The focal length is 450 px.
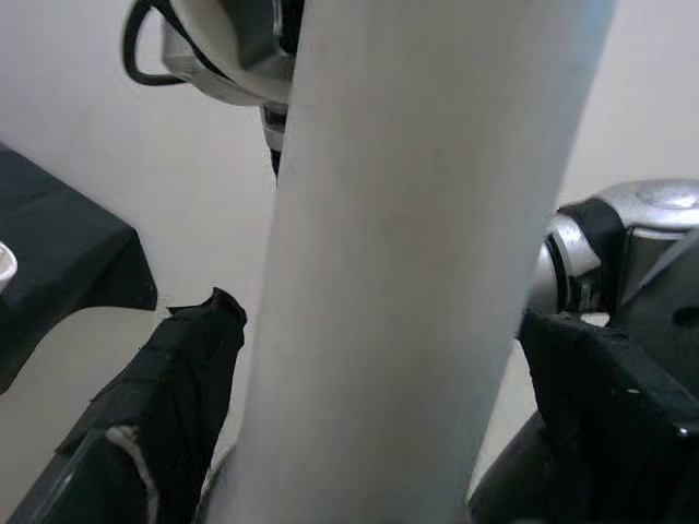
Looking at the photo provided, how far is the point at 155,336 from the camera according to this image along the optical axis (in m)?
0.079

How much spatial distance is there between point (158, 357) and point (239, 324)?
0.107 ft

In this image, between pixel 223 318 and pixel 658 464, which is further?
pixel 223 318

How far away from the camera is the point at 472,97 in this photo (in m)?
0.065

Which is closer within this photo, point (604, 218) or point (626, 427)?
point (626, 427)

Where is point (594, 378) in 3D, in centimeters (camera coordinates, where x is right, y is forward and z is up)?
(3.9, 7.3, -1.9)

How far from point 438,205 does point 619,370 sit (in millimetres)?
38

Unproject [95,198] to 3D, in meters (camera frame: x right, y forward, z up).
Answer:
(-0.344, 0.591, 0.086)

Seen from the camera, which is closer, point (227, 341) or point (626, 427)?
point (626, 427)

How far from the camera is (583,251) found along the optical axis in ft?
0.803

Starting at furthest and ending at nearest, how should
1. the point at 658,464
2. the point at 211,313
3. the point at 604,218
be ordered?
the point at 604,218 → the point at 211,313 → the point at 658,464

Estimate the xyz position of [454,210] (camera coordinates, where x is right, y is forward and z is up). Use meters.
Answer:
(0.015, 0.065, 0.008)

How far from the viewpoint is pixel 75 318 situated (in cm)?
61.9

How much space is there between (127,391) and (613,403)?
0.239ft

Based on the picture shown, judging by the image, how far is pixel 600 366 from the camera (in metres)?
0.072

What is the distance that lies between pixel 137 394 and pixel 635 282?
0.246 m

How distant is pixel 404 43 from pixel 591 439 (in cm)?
7.1

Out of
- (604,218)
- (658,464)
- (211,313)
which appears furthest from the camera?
(604,218)

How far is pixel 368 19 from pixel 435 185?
0.030 meters

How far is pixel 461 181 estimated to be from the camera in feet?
0.217

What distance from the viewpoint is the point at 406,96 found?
0.214ft

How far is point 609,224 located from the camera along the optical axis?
0.247 meters

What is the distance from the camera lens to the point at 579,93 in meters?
0.079
